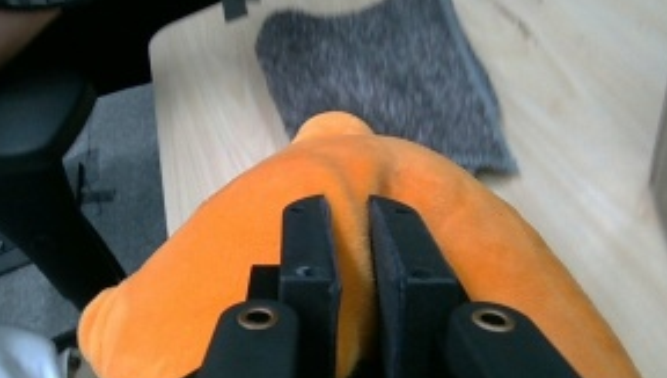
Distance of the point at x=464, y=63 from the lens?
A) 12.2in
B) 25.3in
A) 12.2in
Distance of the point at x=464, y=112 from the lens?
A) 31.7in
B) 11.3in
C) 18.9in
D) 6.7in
B) 11.3in
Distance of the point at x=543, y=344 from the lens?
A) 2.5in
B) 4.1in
A) 2.5in
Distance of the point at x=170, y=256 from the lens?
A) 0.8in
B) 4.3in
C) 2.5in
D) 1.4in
B) 4.3in
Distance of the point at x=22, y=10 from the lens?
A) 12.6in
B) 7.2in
A) 12.6in
